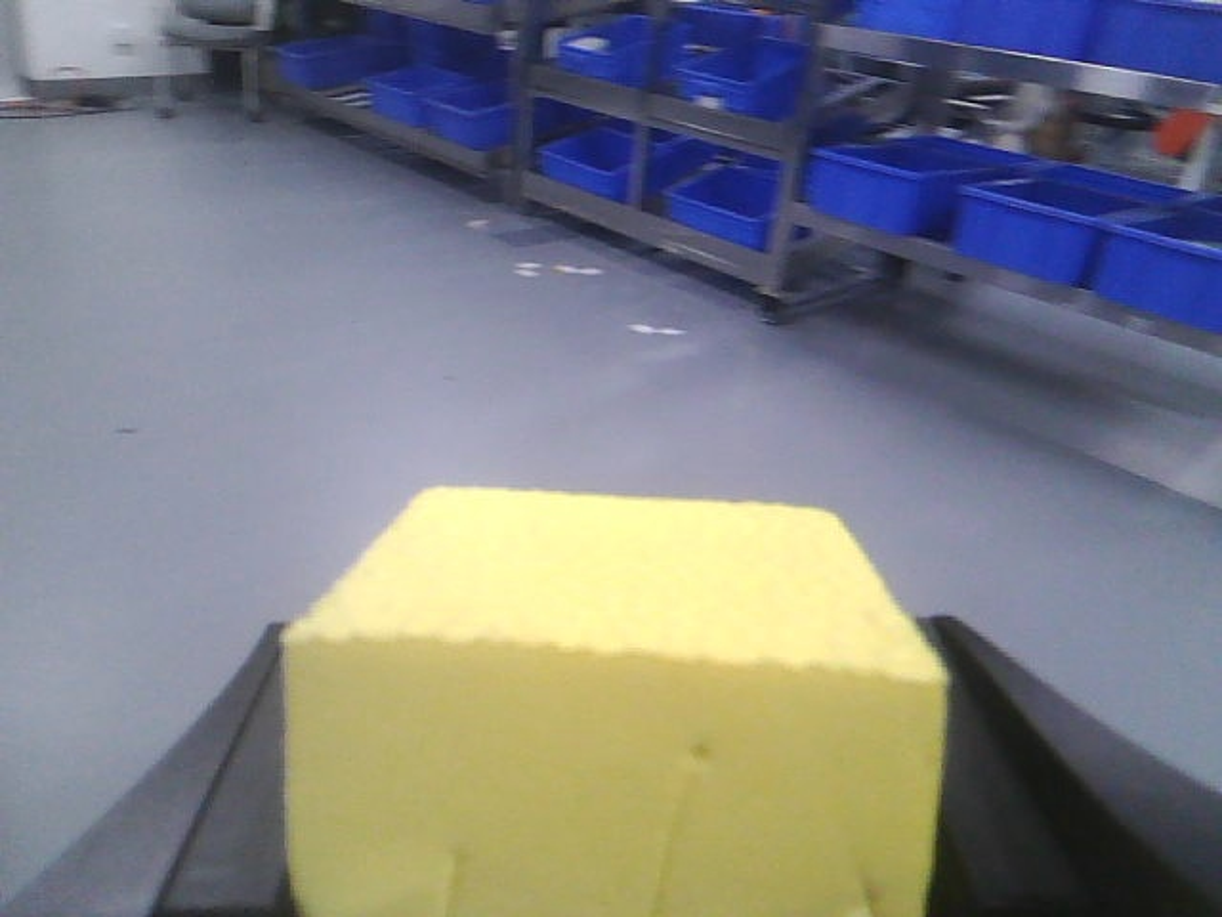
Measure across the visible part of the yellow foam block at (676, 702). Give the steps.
Actual size: about 5.4 cm
Opposite edges: (287, 702), (946, 702)
Size in pixels = 946 - 287 = 659 px
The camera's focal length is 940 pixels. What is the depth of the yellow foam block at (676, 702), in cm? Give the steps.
Distance = focal length * actual size / size in pixels = 940 * 5.4 / 659 = 7.7 cm
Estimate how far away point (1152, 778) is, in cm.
8.3
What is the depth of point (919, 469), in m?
2.198
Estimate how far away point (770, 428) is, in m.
2.312
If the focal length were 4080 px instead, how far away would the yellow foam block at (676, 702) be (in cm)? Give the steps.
Distance = focal length * actual size / size in pixels = 4080 * 5.4 / 659 = 33.4 cm
